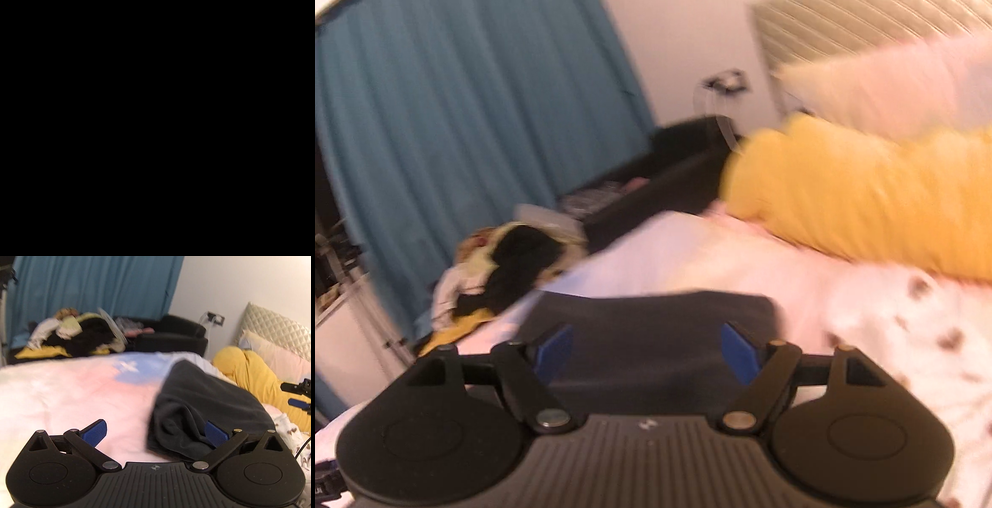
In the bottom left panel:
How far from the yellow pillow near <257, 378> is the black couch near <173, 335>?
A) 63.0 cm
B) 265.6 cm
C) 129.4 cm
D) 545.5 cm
A)
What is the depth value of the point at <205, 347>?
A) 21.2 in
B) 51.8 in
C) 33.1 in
B)
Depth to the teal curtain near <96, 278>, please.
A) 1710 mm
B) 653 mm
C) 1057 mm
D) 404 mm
C)
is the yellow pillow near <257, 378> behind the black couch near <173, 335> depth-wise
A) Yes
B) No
B)
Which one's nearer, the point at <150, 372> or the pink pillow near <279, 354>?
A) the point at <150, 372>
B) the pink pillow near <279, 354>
A)
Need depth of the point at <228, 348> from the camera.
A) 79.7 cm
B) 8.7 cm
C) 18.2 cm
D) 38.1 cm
A)
